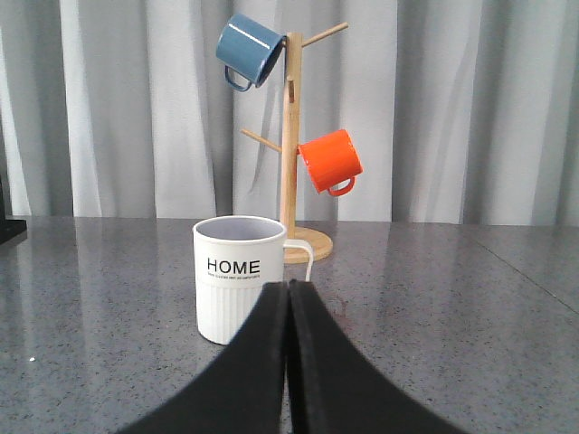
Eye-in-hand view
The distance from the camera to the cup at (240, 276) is 36.6 cm.
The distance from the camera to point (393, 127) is 73.7 cm.
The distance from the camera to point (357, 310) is 45.8 cm.
